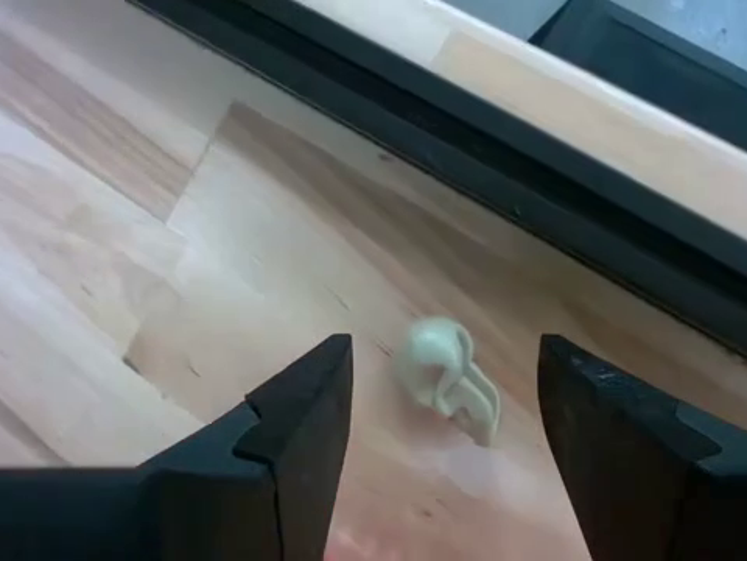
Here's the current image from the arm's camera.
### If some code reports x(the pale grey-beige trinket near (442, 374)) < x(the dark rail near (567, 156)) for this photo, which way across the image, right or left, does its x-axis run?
right

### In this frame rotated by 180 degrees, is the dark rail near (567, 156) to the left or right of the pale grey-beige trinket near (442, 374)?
left

